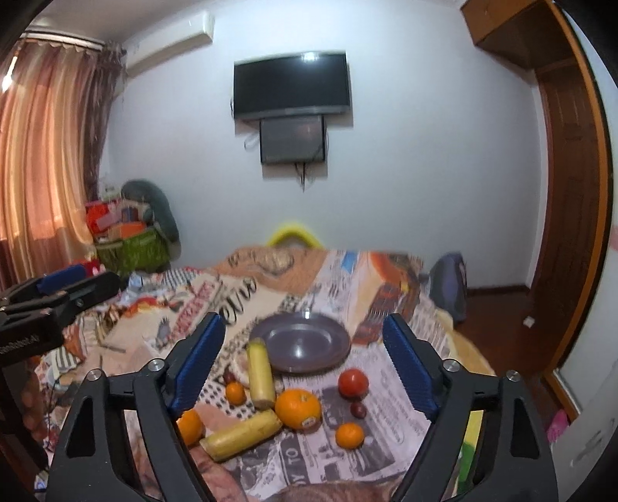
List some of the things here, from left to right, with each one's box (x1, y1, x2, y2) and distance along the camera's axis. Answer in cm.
green bag: [96, 227, 170, 278], 143.4 cm
orange fruit: [177, 409, 204, 446], 21.8 cm
yellow sugarcane piece: [200, 410, 283, 462], 20.4 cm
orange fruit: [225, 382, 246, 406], 29.8 cm
black flat-screen television: [233, 52, 350, 120], 117.3 cm
yellow sugarcane piece: [247, 339, 276, 410], 30.1 cm
gray plate: [250, 312, 351, 373], 44.9 cm
orange fruit: [275, 388, 322, 430], 25.8 cm
orange fruit: [335, 422, 365, 449], 23.2 cm
red tomato: [338, 368, 369, 399], 31.0 cm
dark red grape: [350, 402, 367, 419], 28.4 cm

